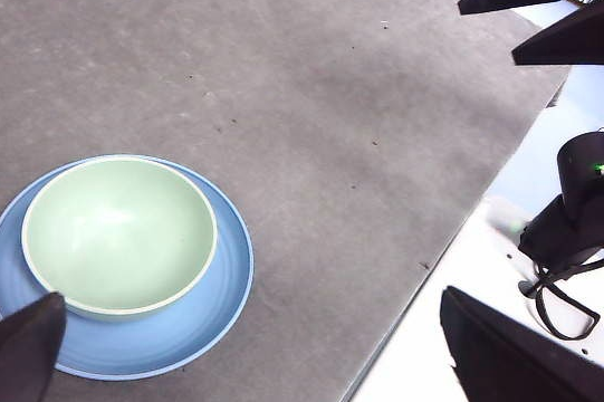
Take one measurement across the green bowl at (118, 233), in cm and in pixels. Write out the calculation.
Physical size ≈ 14.0 cm
Edges: (36, 278), (202, 194)
Apparent size = √((202 - 36)² + (278 - 194)²) = 186 px
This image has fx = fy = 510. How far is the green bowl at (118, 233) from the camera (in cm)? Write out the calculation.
Distance from the camera = focal length · physical size / apparent size = 510 · 14.0 / 186 = 38.4 cm
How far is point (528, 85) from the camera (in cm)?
74.8
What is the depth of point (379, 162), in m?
0.566
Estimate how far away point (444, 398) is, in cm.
40.6
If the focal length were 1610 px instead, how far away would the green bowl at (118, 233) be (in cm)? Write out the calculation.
Distance from the camera = focal length · physical size / apparent size = 1610 · 14.0 / 186 = 121.2 cm
